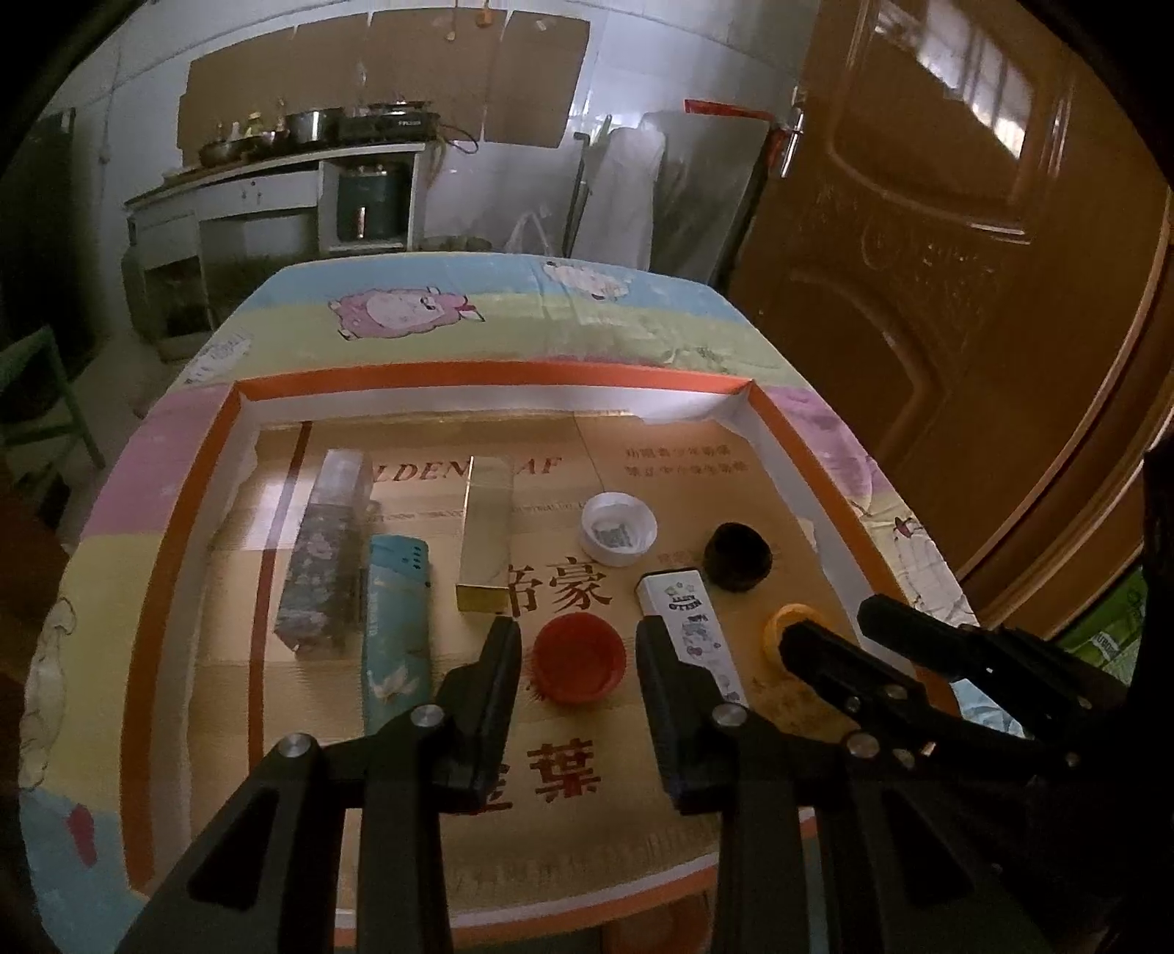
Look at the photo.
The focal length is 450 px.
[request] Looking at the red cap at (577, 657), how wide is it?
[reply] 0.032 m.
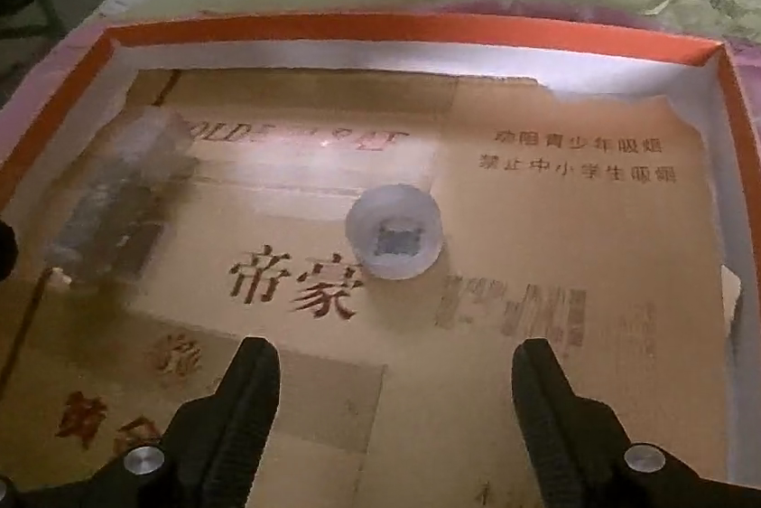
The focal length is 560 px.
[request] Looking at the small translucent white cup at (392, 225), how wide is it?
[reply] 0.030 m.
